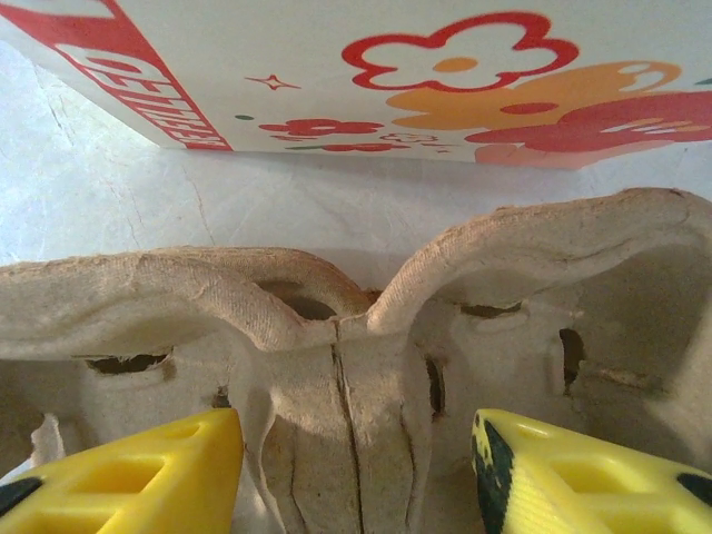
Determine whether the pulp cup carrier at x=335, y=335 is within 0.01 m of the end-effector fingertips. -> No
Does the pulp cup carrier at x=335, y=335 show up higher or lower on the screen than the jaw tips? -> Higher
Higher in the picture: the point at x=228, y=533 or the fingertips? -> The fingertips
